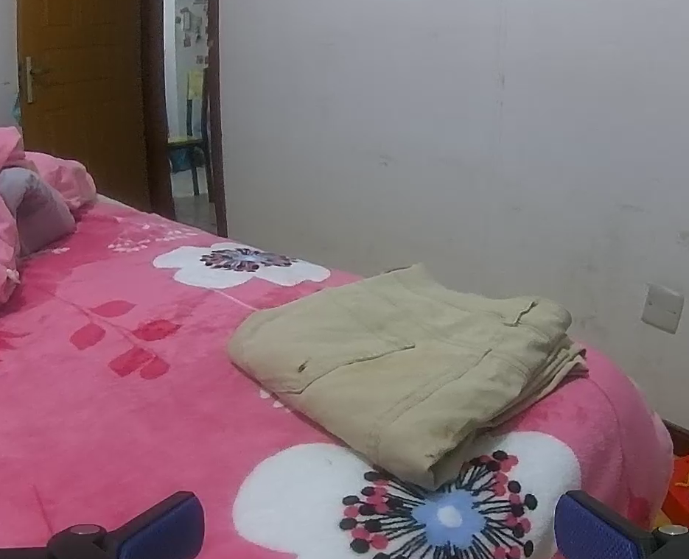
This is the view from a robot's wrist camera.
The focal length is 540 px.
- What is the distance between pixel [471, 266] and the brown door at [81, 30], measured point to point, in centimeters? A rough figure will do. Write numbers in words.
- two hundred seven centimetres
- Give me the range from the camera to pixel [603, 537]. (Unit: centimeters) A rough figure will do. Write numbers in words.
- nine centimetres
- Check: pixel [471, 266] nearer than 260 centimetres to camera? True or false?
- true
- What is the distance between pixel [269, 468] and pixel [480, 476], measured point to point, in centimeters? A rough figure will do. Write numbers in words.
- fourteen centimetres
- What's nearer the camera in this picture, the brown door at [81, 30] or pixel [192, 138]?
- the brown door at [81, 30]
